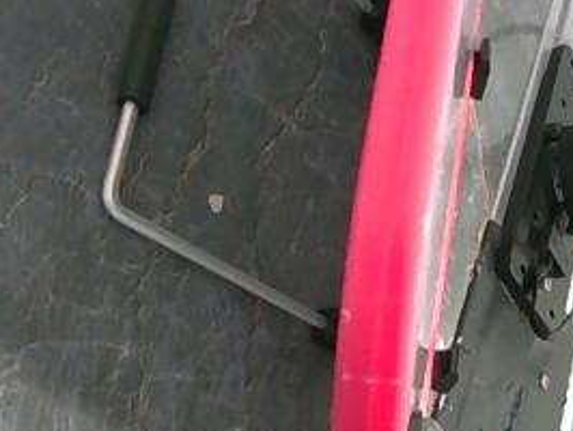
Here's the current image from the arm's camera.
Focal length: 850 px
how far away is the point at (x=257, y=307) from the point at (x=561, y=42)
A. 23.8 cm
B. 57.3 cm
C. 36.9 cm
C
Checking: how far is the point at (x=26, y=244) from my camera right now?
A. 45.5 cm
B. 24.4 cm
B
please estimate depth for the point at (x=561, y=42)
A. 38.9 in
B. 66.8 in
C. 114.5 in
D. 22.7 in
D
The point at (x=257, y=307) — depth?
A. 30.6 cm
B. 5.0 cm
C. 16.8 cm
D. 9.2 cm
A
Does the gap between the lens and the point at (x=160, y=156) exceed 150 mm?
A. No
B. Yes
B
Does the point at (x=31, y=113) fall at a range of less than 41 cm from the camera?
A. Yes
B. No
A
